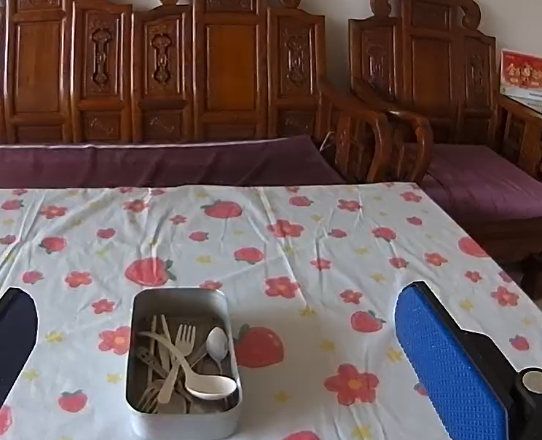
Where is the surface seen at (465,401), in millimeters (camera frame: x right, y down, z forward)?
(42, 39, 84)

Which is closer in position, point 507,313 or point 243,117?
point 507,313

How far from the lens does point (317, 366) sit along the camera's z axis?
21.97 inches

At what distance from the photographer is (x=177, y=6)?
1.423m

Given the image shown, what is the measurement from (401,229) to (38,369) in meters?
0.700

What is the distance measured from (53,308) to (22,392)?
16.3 cm

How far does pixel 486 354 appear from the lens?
87mm

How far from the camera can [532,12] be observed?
5.559 feet

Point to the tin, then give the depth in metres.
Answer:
[183, 422], 0.416 metres

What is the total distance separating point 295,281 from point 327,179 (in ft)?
2.131

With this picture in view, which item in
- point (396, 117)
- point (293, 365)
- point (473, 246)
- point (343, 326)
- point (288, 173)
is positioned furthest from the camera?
point (288, 173)

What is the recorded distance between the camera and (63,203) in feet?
2.818

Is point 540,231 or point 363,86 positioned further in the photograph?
point 363,86

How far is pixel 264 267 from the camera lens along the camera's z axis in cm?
74.2

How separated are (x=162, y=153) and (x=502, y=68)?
4.875 ft

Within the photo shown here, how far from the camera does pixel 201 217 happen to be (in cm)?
87.2

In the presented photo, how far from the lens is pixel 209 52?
1485 millimetres

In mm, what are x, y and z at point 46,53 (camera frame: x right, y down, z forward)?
(-794, -585, 1373)
